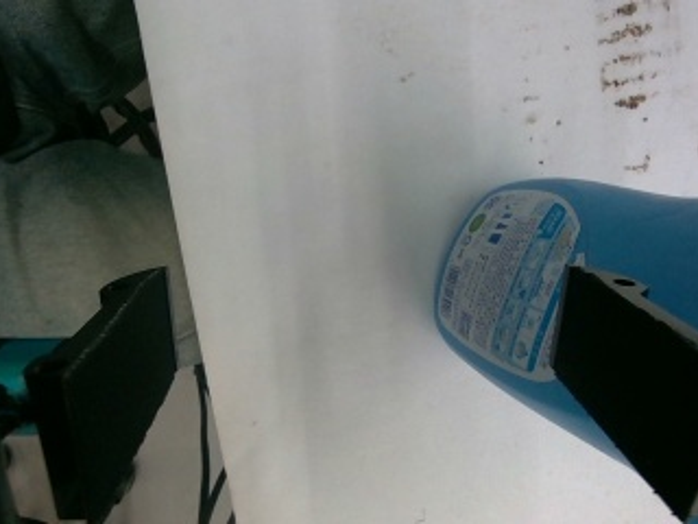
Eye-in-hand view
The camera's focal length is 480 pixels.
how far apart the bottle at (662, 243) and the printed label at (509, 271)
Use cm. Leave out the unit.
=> 6.8
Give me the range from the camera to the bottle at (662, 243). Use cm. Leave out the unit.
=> 12.1
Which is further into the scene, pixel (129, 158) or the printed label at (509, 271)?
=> pixel (129, 158)
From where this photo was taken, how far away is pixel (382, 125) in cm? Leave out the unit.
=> 23.7
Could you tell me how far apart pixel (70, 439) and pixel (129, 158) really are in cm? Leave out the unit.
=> 32.3
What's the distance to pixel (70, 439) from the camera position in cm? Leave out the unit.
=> 6.1
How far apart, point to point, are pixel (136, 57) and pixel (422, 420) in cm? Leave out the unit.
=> 35.2
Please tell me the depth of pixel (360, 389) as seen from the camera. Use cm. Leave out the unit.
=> 25.2
